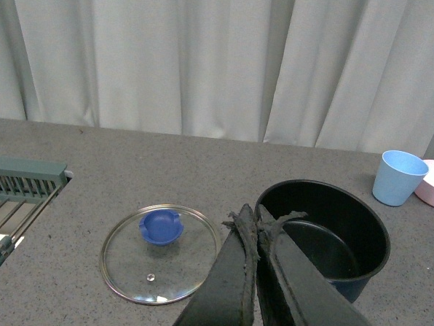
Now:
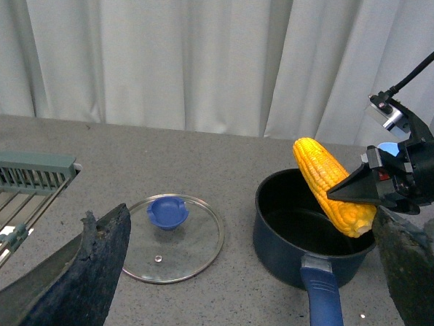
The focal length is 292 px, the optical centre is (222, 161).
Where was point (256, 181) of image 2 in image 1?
[255, 190]
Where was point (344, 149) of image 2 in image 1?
[346, 155]
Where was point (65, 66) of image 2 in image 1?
[56, 68]
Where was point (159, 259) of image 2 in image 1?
[152, 278]
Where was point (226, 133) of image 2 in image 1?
[225, 138]
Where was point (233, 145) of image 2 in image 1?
[231, 151]
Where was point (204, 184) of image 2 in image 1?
[200, 194]
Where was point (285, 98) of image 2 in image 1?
[286, 102]
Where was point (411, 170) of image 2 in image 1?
moved
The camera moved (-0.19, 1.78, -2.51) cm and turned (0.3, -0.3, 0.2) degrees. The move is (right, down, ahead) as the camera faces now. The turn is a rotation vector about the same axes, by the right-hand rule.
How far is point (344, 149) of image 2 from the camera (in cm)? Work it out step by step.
In image 1: (346, 155)
Lens distortion: small
Corrected for the turn = (346, 155) rotated by (-0.3, 0.3, -0.2) degrees = (348, 156)
Shift in y = 156 - 149 = 7 px, too small to triangulate
Depth ≈ 69.9 cm
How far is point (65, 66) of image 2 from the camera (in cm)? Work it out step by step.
In image 1: (56, 68)
Lens distortion: small
Corrected for the turn = (56, 68) rotated by (-0.3, 0.3, -0.2) degrees = (58, 71)
Shift in x = 58 - 65 = -7 px, too small to triangulate
Depth ≈ 66.1 cm
